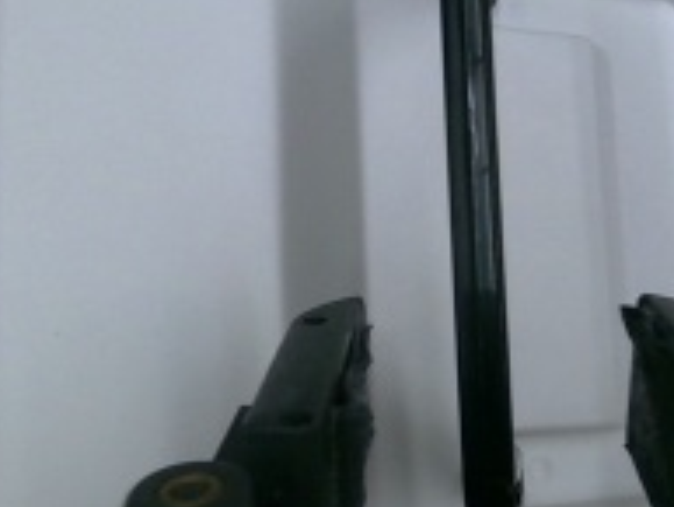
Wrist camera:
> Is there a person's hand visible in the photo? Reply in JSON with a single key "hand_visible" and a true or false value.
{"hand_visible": false}
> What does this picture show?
It shows two dark gripper fingers on either side of an upright, shiny black bar, with a plain whitish surface and a soft grey shadow behind them.
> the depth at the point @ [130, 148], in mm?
199
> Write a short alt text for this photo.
A dark gripper with its jaws open around a long black bar against a pale background.
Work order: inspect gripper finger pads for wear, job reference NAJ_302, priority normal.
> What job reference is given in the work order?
The job reference is NAJ_302.
